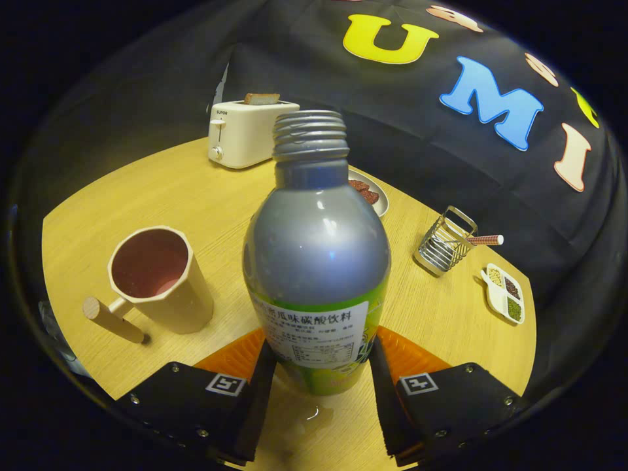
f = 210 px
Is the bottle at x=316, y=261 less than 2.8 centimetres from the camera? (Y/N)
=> N
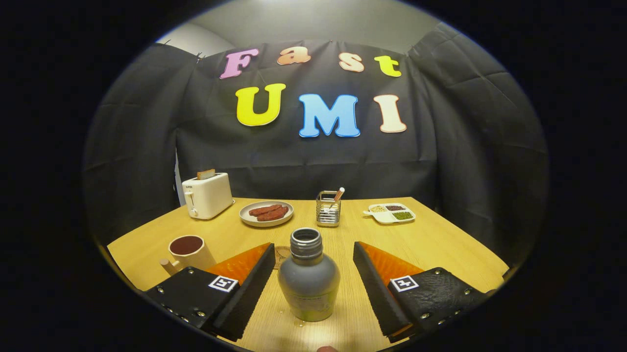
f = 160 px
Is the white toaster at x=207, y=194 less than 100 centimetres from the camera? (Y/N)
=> Y
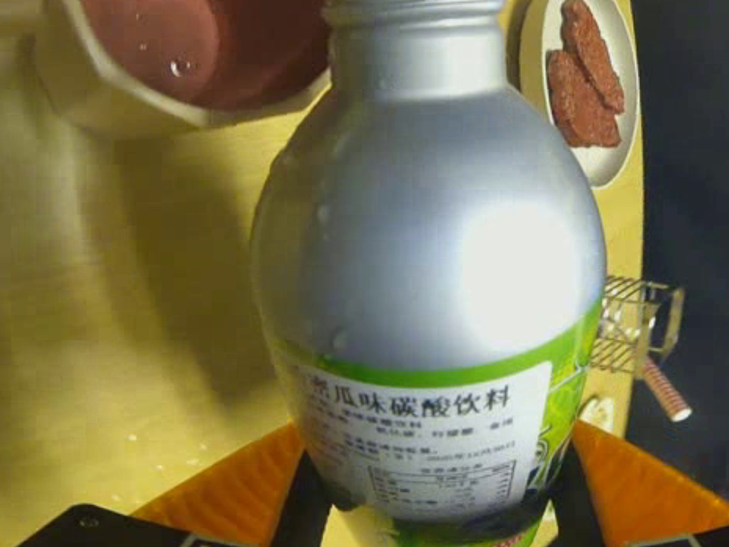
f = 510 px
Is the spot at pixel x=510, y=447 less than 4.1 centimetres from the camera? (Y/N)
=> N
